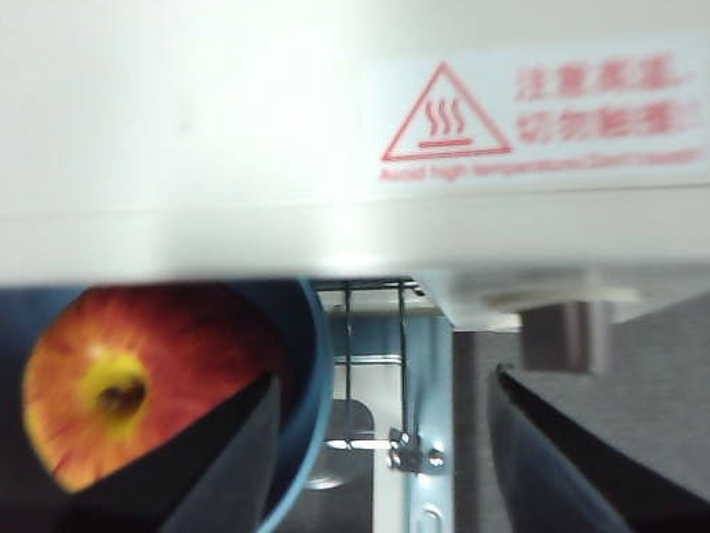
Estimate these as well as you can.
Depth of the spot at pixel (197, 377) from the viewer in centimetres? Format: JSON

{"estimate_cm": 16.7}

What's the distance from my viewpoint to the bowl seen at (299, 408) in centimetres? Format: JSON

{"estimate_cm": 18.7}

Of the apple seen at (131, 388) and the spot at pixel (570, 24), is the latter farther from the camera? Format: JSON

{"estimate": false}

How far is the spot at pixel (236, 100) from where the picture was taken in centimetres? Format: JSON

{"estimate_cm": 10.4}

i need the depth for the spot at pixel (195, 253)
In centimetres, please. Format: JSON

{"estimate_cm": 10.5}

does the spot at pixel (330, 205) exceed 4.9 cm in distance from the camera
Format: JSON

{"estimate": true}

